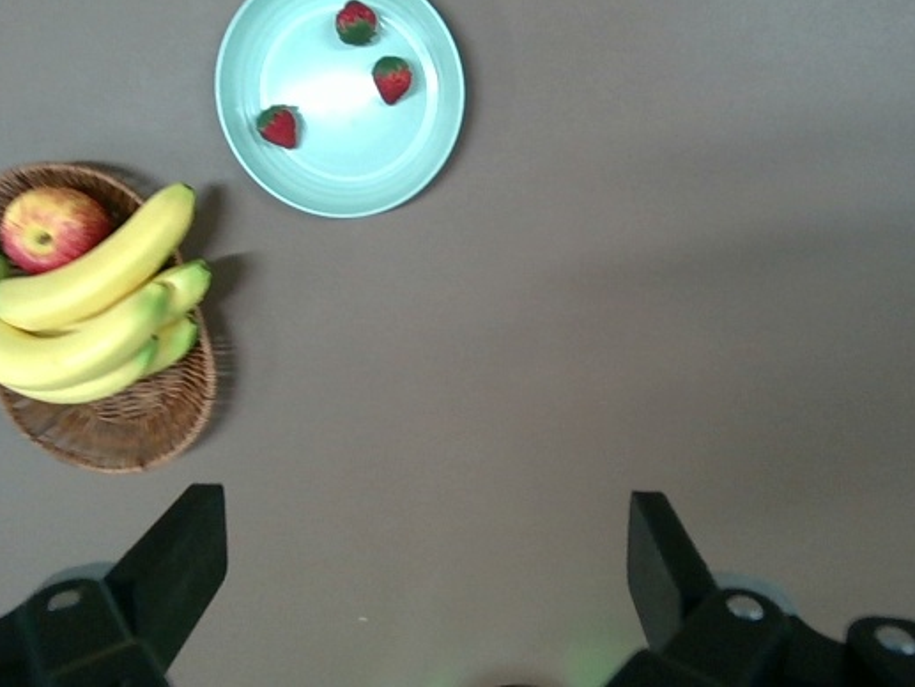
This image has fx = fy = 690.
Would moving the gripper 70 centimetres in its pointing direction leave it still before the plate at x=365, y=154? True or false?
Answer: false
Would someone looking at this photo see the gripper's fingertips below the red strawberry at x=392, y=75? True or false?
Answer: true
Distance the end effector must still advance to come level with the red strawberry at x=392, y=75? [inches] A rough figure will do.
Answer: about 15 inches
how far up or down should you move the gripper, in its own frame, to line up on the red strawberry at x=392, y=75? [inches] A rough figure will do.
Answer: up by 7 inches
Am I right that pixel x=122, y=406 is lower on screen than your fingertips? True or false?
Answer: false
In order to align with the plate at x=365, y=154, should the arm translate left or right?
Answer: left
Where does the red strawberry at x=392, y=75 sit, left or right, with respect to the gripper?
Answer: left
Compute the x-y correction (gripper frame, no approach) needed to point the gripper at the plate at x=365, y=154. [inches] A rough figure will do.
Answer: left by 3 inches, up by 5 inches
